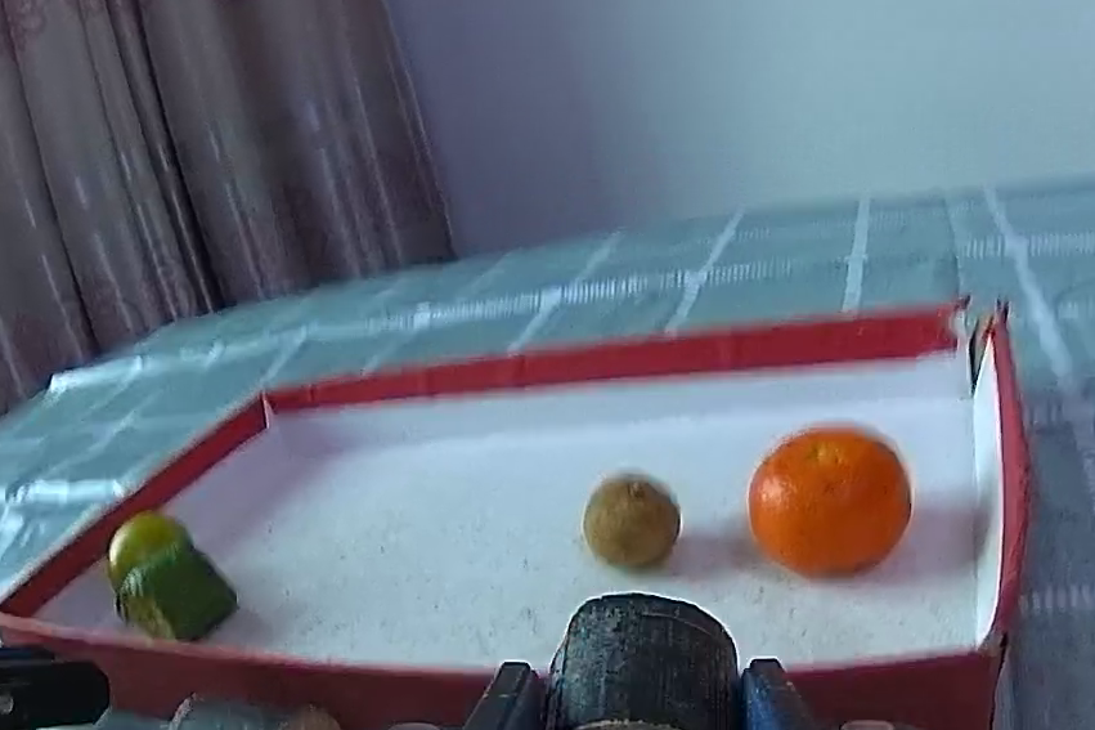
How wide does the yellow-green fruit at x=631, y=518 measure? Tell me briefly. Answer: Maybe 28 millimetres.
How wide does the orange at x=830, y=500 measure? Tell me briefly. Answer: Maybe 43 millimetres.
distance from the orange at x=830, y=500 to the red-rimmed white tray at x=387, y=523? Tell me briefly. Answer: Best guess: 175 millimetres.
How far from the camera would you say the red-rimmed white tray at x=387, y=523 is? Tell me briefly. Answer: Roughly 346 millimetres from the viewpoint.
Depth of the yellow-green fruit at x=631, y=518 from the viewer? Tell me briefly. Answer: Close to 275 millimetres.
